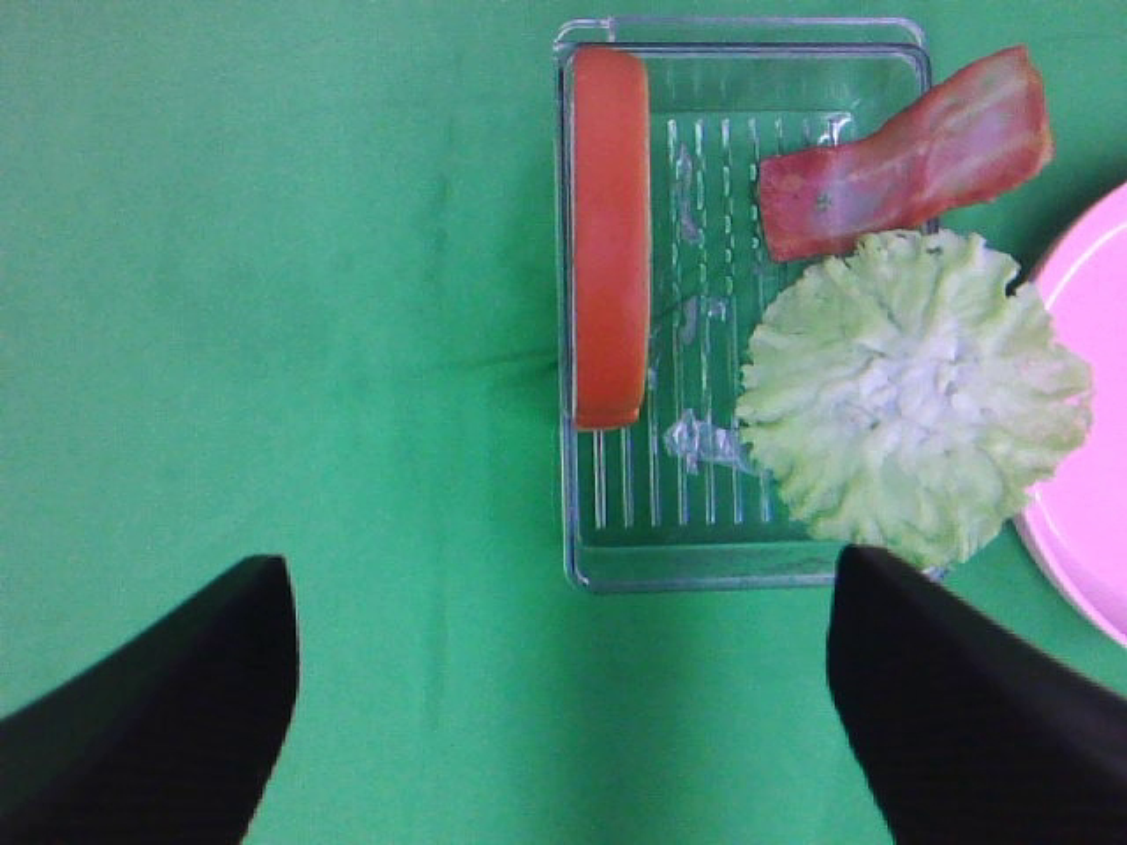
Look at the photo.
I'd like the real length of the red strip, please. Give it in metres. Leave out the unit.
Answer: 0.101
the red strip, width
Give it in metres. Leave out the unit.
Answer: 0.020
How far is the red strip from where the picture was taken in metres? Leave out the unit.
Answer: 0.226
